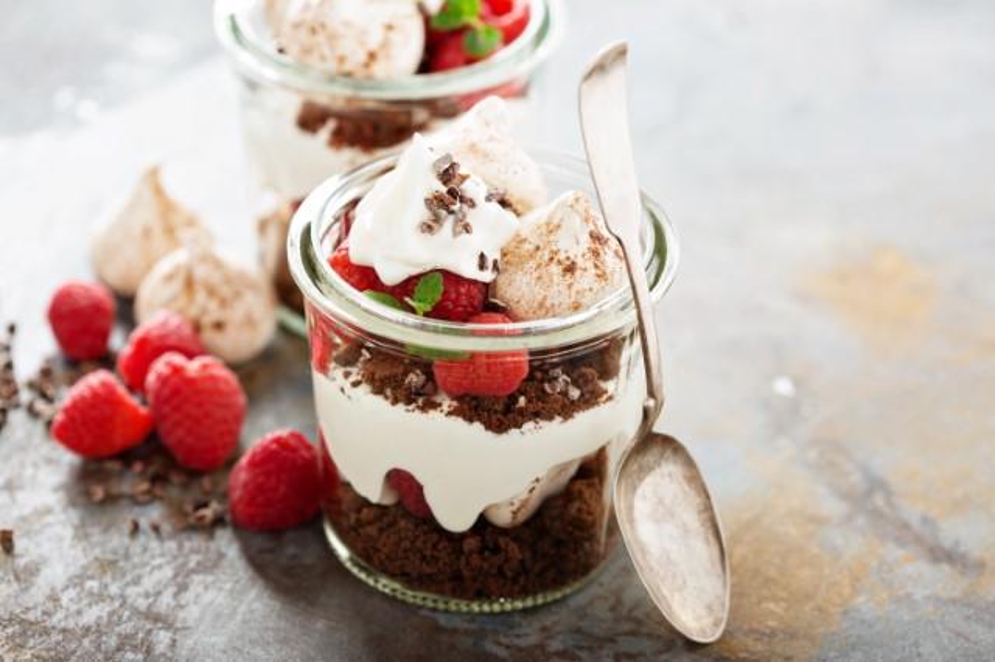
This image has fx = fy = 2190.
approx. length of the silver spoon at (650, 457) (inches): 4.8
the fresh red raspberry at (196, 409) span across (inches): 0.8
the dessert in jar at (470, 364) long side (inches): 3.9
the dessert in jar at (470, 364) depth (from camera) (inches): 16.8
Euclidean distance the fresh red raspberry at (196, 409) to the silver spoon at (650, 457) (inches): 4.3
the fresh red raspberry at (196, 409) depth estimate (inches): 19.6
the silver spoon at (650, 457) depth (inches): 18.1
